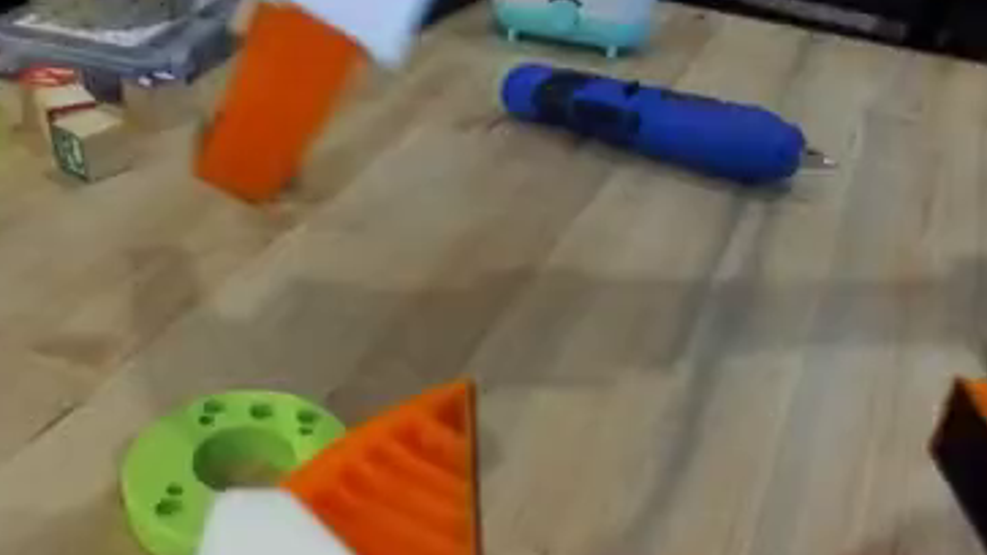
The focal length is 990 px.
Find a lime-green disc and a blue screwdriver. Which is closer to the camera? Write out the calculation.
Lime-green disc: pixel (224, 444), depth ≈ 39.0 cm
Blue screwdriver: pixel (724, 140), depth ≈ 62.4 cm
Depths: 39.0 < 62.4
Closer: lime-green disc
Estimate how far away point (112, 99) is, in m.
0.660
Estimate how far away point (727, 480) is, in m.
0.418
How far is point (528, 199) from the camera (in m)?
0.603
